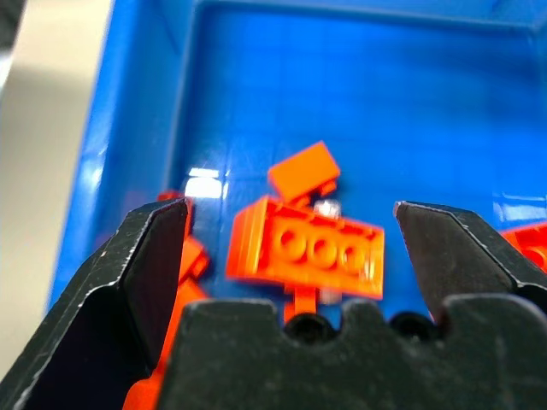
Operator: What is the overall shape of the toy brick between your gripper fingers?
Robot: Rectangular block
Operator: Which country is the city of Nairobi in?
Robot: Kenya
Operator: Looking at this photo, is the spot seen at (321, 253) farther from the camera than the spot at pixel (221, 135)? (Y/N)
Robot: N
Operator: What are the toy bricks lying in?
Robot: A blue plastic bin
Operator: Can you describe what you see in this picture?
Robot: Your dark gripper fingers are reaching over a blue plastic bin that holds several orange-red toy building bricks.
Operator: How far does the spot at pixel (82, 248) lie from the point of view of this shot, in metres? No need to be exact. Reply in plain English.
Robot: About 0.10 metres.
